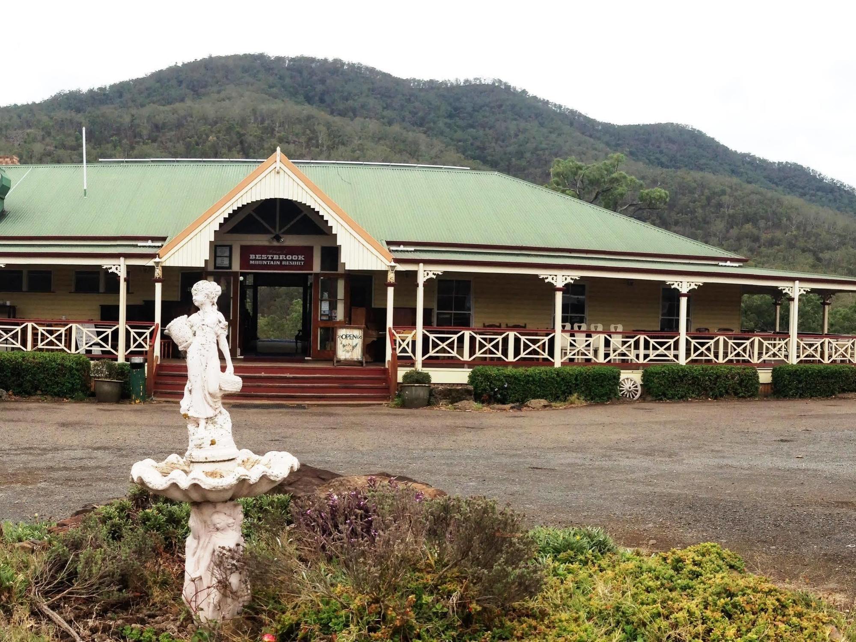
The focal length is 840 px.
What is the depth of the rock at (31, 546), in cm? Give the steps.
Endpoints: (15, 548), (45, 542)
Actual span ≈ 23.0 cm
Span in the image = √((45 - 15)² + (548 - 542)²) = 31 px
Distance from the camera = focal length × actual span / span in the image = 840 × 23.0 / 31 = 623.2 cm
